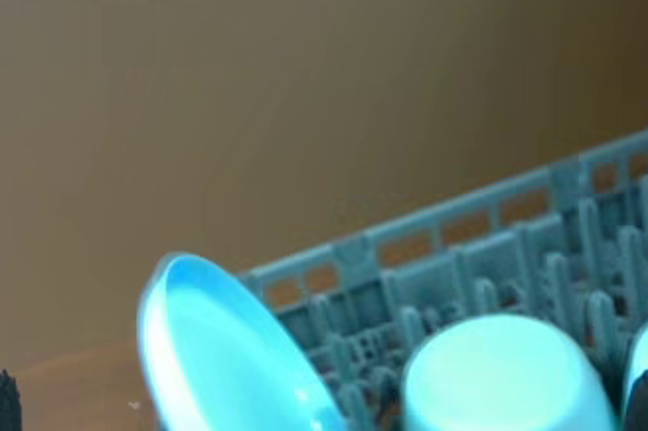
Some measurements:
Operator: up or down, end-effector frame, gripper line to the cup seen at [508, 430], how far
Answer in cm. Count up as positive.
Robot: -16.9
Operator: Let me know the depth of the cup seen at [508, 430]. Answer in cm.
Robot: 30.5
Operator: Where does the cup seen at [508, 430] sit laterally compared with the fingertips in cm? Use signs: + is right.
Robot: +8.9
